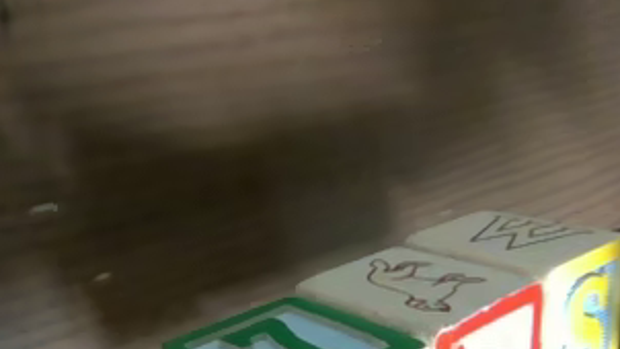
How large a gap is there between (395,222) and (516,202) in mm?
56

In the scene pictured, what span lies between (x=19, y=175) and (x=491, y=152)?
5.71 inches

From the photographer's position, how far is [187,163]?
14.2 centimetres

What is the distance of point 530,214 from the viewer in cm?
23.0

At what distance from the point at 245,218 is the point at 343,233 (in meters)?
0.032

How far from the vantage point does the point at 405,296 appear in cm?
11.4

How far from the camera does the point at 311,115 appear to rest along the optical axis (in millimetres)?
166

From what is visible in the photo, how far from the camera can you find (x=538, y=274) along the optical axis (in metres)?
0.122

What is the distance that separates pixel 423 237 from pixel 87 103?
0.238ft

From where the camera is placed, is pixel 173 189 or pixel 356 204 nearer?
pixel 173 189

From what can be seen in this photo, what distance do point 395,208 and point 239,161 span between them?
0.175 feet

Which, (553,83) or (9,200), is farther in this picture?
(553,83)

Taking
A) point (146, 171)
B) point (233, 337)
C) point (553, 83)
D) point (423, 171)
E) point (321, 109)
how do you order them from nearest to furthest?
point (233, 337), point (146, 171), point (321, 109), point (423, 171), point (553, 83)

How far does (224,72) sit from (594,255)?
0.268ft

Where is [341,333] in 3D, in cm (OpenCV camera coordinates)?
(0.5, 2.5, 10.5)

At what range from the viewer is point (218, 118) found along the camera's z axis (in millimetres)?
148

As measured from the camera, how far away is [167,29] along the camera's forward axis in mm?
139

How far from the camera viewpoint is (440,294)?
4.52 inches

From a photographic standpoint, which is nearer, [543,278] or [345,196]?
[543,278]

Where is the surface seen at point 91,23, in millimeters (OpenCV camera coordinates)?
(-42, -29, 128)

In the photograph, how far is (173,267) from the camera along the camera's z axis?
140mm

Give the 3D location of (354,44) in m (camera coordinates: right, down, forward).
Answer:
(0.010, -0.032, 0.176)

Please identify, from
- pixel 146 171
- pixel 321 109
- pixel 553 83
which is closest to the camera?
pixel 146 171
